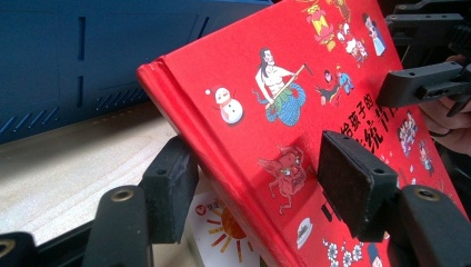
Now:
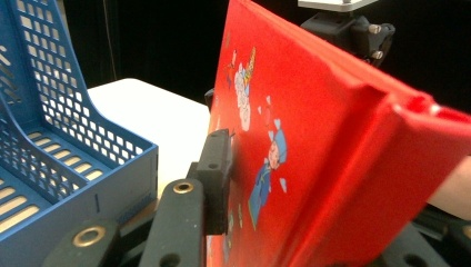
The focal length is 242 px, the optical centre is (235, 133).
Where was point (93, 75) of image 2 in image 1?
out of view
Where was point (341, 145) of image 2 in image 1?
moved
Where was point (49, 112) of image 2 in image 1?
out of view
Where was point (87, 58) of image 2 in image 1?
out of view
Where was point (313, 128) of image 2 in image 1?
moved
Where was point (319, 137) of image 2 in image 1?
moved
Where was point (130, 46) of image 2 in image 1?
out of view
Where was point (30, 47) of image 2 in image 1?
out of view
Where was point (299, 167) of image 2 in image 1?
moved
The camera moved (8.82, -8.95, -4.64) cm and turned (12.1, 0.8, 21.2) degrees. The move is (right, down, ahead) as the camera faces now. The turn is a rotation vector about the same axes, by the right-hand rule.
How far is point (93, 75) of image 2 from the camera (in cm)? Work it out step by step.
In image 1: out of view, so can't triangulate
Depth by eye ≈ 147.0 cm
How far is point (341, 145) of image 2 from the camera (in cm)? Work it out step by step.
In image 1: it moved, so can't triangulate
Depth by eye ≈ 4.2 cm
